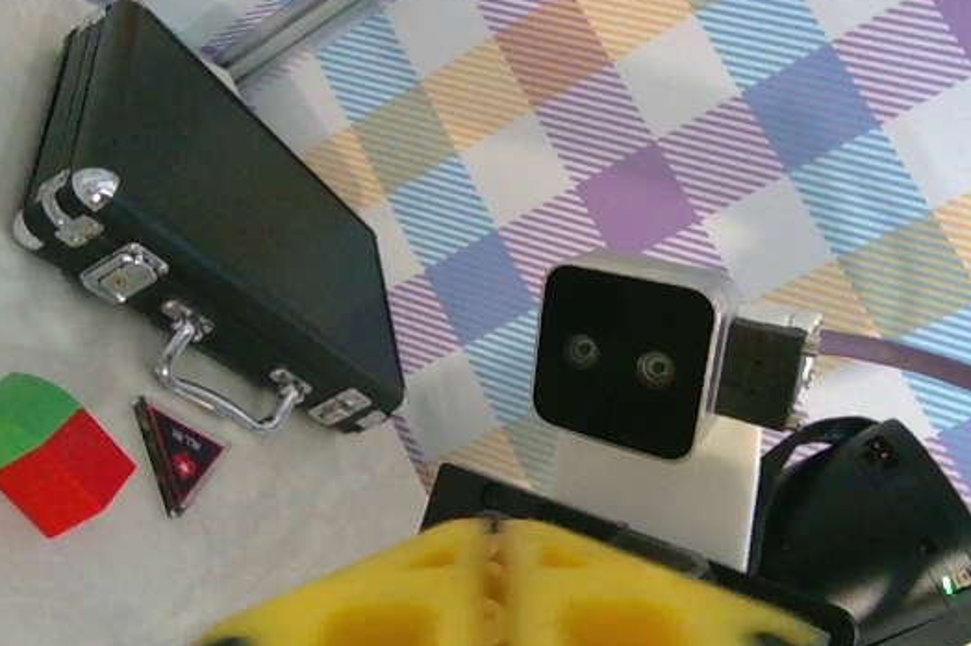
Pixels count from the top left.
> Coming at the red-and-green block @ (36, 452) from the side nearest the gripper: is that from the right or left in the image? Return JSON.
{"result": "right"}
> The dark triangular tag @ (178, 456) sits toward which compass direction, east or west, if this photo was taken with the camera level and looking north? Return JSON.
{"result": "west"}
